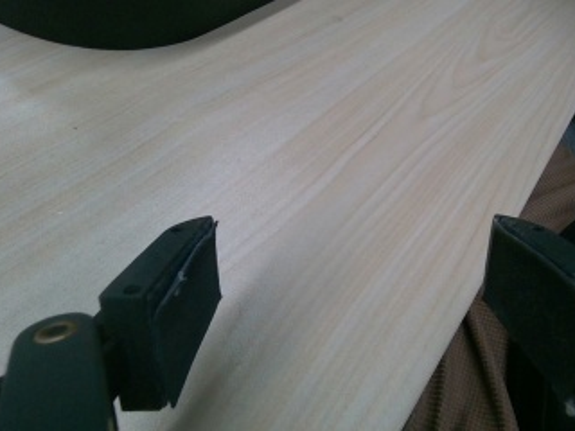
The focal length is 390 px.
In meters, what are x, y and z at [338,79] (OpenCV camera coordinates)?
(0.028, -0.073, 0.209)

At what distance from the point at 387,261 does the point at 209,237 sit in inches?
3.69

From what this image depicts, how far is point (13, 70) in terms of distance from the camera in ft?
0.548

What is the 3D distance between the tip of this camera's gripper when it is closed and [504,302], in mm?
43

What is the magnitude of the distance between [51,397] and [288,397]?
9.3 centimetres

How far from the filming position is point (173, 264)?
7.7cm

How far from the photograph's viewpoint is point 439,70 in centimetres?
23.3

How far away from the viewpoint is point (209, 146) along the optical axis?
17.1cm

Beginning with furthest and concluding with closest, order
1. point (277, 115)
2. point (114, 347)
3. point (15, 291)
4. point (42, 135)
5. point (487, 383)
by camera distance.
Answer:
point (487, 383), point (277, 115), point (42, 135), point (15, 291), point (114, 347)

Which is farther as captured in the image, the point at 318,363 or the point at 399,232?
the point at 399,232

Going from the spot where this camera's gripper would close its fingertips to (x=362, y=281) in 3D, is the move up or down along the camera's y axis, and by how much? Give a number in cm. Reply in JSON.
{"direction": "down", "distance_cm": 1.9}

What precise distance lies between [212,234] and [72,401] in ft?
0.163

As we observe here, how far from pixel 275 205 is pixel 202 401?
7.7 centimetres

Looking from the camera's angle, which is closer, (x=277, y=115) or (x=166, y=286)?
(x=166, y=286)

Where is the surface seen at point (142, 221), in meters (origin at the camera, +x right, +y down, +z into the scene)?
(-0.053, 0.002, 0.149)

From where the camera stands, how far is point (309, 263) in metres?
0.155

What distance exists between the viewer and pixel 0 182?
14.4cm

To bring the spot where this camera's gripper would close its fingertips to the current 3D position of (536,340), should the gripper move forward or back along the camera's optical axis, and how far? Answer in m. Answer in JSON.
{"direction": "back", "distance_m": 0.036}

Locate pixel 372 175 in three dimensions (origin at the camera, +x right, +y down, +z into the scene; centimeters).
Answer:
(4.1, -1.9, 18.3)

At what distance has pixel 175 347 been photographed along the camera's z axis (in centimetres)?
7.6

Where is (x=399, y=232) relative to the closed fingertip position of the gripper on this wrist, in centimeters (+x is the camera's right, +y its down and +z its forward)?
(3.3, 0.0, 5.9)

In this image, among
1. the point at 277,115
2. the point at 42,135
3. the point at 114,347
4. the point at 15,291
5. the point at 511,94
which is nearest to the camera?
the point at 114,347

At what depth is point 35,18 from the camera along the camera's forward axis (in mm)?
169

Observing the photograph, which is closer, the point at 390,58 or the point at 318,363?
the point at 318,363

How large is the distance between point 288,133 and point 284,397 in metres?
0.113

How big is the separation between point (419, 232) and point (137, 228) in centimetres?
11.8

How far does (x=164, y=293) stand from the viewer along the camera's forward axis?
0.236ft
